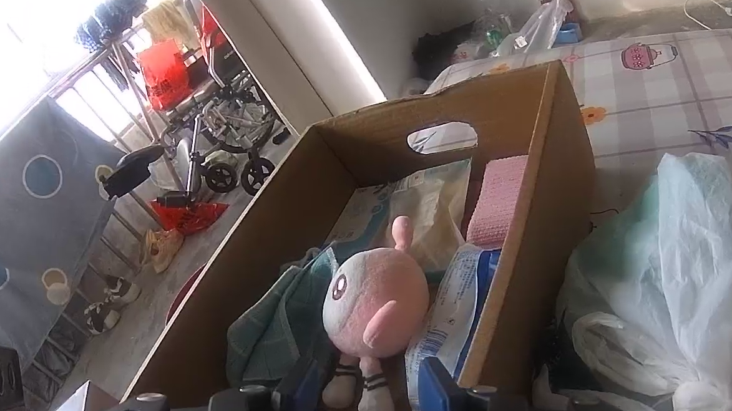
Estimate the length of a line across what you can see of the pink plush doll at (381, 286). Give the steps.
Real span ≈ 15.9 cm
Opposite edges: (342, 408), (405, 216)
Span in the image = √((405 − 342)² + (408 − 216)²) = 202 px
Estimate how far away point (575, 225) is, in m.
0.315
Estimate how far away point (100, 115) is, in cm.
223.8
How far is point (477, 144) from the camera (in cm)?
44.0
